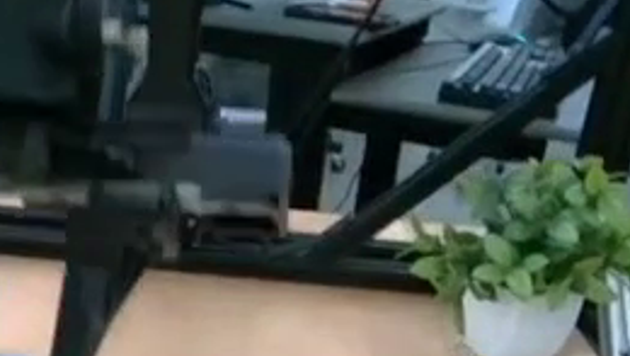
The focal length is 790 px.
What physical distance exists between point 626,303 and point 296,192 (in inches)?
24.47

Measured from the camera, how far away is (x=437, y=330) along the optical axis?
659 mm

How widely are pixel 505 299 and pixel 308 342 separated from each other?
0.147 metres

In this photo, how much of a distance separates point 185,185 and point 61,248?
1.521 ft

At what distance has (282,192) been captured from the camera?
0.252m

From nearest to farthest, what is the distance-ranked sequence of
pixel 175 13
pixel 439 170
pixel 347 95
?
pixel 175 13, pixel 439 170, pixel 347 95

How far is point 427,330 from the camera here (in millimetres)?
657

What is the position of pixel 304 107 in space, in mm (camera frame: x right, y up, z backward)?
(-20, 101, -1173)

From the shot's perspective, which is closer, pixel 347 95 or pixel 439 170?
pixel 439 170

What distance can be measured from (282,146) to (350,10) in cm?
102.2

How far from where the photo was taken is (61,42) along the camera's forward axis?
21.4 centimetres

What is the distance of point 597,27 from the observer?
673mm

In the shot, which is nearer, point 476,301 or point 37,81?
point 37,81

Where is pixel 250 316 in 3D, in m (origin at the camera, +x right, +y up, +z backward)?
(-0.053, -0.113, -0.637)

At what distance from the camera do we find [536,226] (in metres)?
0.558

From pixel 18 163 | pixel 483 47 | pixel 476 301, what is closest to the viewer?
pixel 18 163

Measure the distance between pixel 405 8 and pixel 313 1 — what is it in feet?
0.819

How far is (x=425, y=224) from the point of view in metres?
0.663

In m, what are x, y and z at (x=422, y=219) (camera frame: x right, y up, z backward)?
(0.087, -0.035, -0.674)

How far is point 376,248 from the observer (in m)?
0.753

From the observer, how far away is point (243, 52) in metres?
1.171

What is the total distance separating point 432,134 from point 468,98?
0.069 meters

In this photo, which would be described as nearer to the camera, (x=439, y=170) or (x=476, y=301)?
(x=476, y=301)
